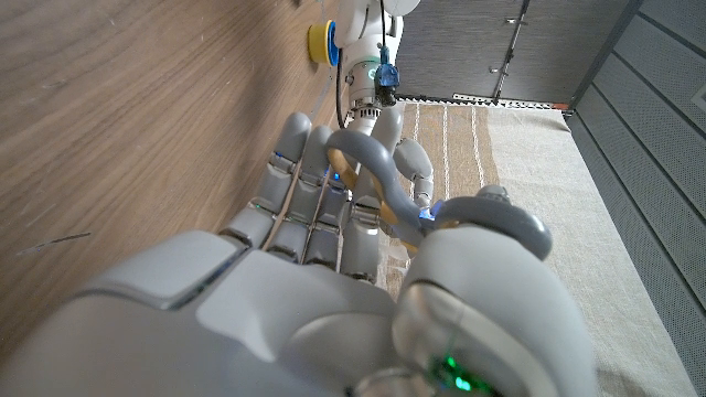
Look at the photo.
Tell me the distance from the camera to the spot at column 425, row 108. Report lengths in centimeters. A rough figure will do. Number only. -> 101
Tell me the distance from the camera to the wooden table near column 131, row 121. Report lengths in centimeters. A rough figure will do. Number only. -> 21
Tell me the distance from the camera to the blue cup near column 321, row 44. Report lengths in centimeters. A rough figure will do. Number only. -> 54
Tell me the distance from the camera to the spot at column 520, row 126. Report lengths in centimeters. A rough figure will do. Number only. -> 93
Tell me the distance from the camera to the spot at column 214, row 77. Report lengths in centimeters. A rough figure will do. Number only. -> 30
